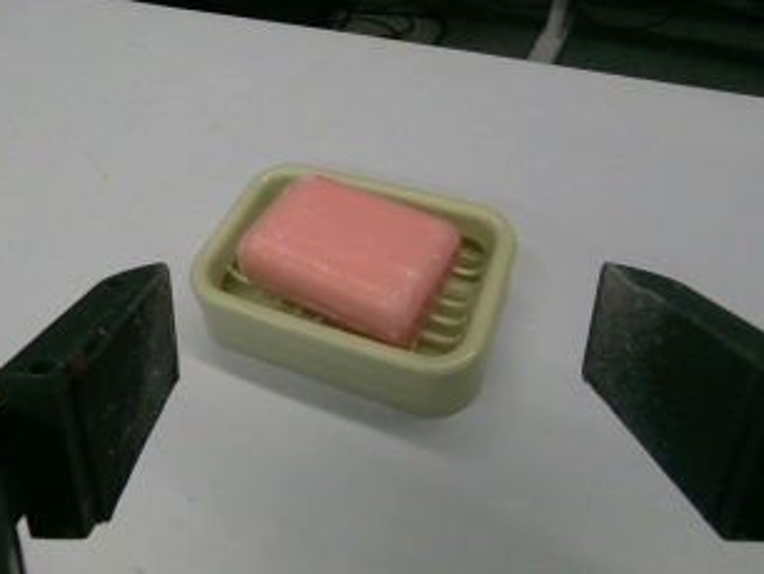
Q: check: width of the soap < 4 centimetres?
A: nope
Q: Distance of the soap from the lens? Spell it out.
A: twenty centimetres
